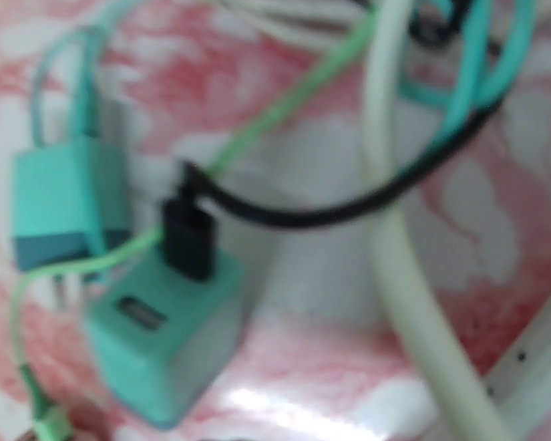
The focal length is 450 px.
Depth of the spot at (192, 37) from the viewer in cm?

14.8 cm

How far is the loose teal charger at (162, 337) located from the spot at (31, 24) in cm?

17.7 cm

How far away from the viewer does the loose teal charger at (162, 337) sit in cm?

9.5 cm

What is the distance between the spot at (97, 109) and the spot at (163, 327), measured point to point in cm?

9.9 cm

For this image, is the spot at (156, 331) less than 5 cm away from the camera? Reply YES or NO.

NO

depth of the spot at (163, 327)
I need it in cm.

9.7 cm

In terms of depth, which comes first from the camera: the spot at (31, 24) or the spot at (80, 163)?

the spot at (80, 163)

